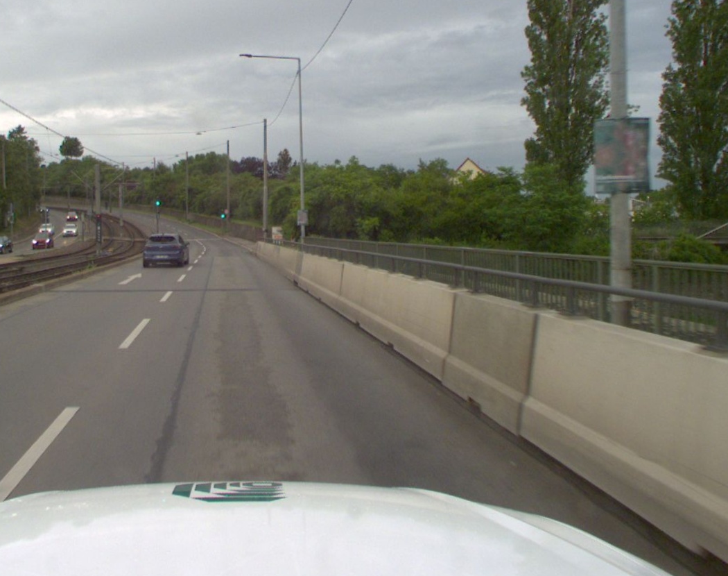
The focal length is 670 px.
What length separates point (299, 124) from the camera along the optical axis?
3567cm

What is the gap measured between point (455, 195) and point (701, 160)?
19658 millimetres

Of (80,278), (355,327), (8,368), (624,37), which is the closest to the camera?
(8,368)

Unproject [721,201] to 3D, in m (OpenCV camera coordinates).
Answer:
(26.11, -6.76, 58.02)

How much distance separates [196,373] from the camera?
7.00m

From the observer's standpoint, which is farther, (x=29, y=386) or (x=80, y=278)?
(x=80, y=278)

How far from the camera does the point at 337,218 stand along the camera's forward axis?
43372 millimetres

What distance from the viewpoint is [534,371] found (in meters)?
5.31

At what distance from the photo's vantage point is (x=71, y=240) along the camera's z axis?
6467cm

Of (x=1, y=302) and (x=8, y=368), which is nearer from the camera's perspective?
(x=8, y=368)

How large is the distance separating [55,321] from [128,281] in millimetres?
8546

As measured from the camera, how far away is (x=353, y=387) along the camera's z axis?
6.61 m

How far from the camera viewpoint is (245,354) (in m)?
8.14

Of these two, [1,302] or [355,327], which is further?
[1,302]

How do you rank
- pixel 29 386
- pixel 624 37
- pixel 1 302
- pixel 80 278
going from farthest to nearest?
pixel 80 278 > pixel 1 302 > pixel 624 37 > pixel 29 386

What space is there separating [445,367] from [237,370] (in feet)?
6.97

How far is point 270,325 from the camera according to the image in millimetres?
10803

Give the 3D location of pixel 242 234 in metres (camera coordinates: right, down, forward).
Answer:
(-14.46, -5.98, 76.48)

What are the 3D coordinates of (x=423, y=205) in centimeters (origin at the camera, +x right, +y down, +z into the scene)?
(381, -599, 5064)

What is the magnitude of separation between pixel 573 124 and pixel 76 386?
54379 mm

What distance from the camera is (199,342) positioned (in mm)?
8926

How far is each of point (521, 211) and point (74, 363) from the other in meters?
41.2

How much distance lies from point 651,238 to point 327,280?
132ft
